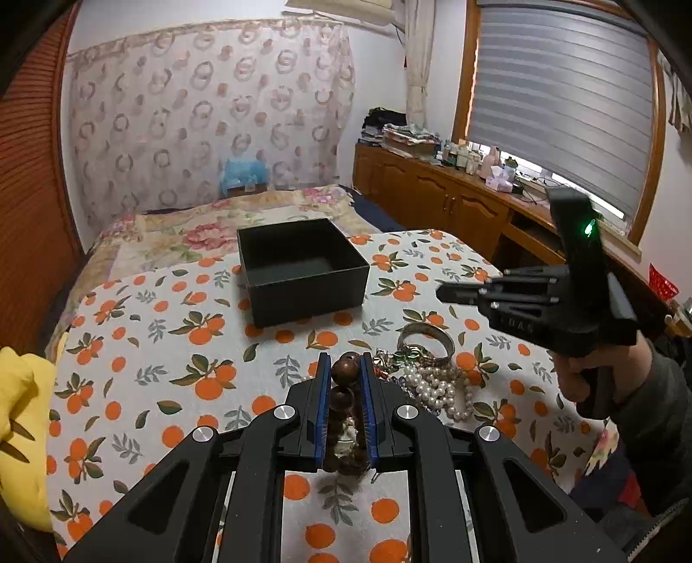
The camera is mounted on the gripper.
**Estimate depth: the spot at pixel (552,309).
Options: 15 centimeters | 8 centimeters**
15 centimeters

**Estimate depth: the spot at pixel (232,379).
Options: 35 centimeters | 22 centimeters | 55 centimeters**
22 centimeters

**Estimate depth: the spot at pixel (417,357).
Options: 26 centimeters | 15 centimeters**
26 centimeters

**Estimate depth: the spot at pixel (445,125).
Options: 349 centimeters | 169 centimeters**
169 centimeters

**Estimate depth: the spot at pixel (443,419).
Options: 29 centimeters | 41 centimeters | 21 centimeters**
21 centimeters

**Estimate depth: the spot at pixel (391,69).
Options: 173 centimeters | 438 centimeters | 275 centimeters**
173 centimeters

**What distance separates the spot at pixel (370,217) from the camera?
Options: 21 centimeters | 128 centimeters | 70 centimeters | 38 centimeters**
128 centimeters

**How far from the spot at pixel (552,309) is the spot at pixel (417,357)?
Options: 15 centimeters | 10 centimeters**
15 centimeters

